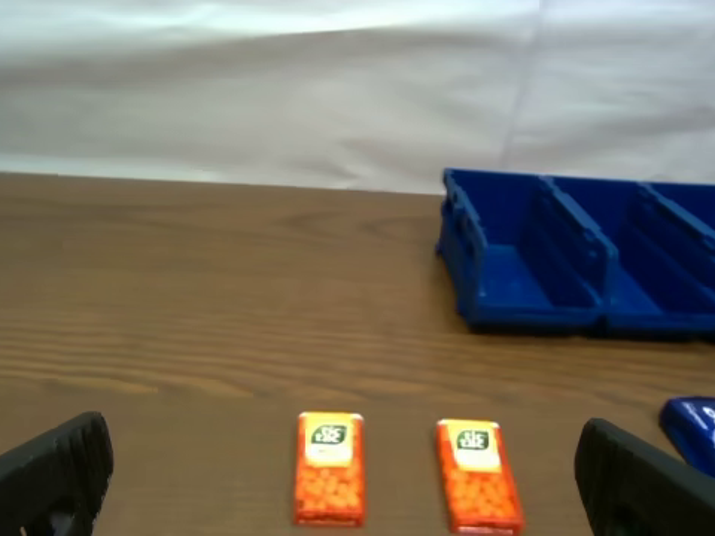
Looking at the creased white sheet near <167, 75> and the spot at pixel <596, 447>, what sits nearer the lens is the spot at pixel <596, 447>.
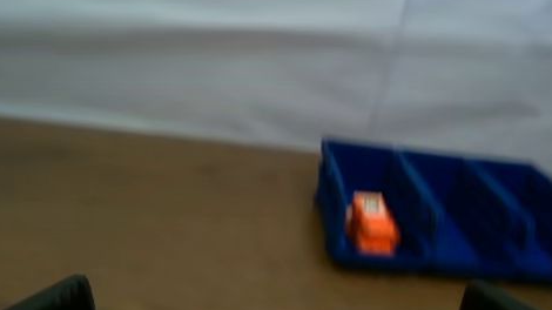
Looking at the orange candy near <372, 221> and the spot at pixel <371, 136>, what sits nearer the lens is the orange candy near <372, 221>.
